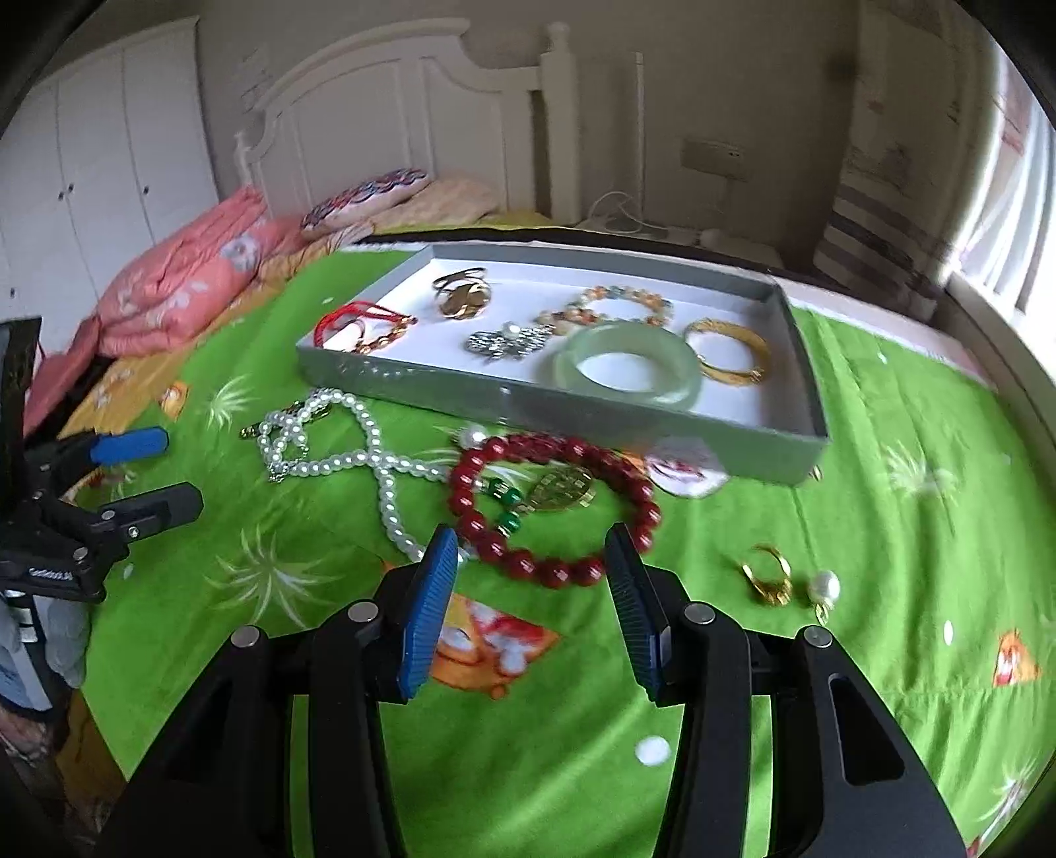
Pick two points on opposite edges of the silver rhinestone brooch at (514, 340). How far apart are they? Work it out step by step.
Physical span ≈ 5.0 cm
Edge pixels: (465, 342), (547, 339)
Span in the image = √((547 - 465)² + (342 - 339)²) = 82 px
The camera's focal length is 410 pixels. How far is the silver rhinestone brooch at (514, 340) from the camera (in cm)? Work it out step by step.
Depth = focal length · physical span / span in the image = 410 · 5.0 / 82 = 25.0 cm
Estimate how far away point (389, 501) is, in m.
0.16
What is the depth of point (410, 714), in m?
0.11
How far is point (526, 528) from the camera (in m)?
0.16
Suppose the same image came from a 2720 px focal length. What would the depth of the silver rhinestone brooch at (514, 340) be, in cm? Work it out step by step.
Depth = focal length · physical span / span in the image = 2720 · 5.0 / 82 = 165.9 cm
